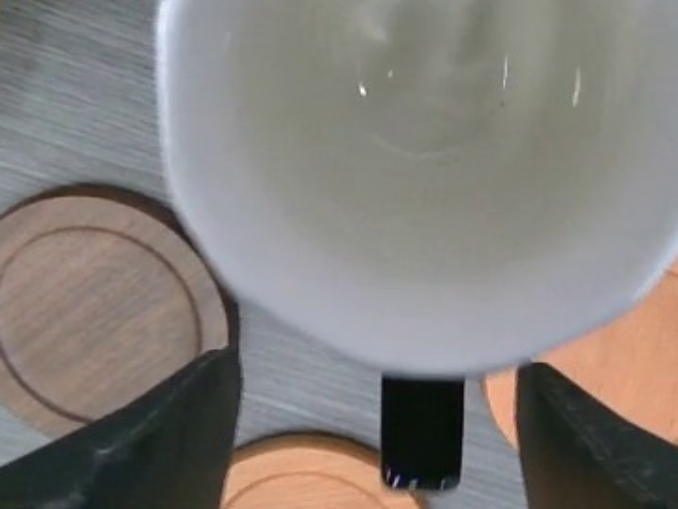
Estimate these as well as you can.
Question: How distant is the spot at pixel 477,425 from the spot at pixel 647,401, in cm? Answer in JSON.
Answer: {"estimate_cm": 5.6}

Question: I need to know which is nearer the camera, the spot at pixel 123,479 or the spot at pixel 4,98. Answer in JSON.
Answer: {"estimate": "spot at pixel 123,479"}

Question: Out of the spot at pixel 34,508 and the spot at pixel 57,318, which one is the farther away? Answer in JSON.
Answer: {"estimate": "spot at pixel 57,318"}

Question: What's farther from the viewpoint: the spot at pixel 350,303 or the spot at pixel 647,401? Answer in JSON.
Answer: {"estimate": "spot at pixel 647,401"}

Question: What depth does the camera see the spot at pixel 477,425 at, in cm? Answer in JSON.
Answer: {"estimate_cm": 24.5}

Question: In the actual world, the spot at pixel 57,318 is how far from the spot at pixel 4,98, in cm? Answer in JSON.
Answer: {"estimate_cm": 6.9}

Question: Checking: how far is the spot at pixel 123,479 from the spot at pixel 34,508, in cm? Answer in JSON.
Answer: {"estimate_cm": 1.6}

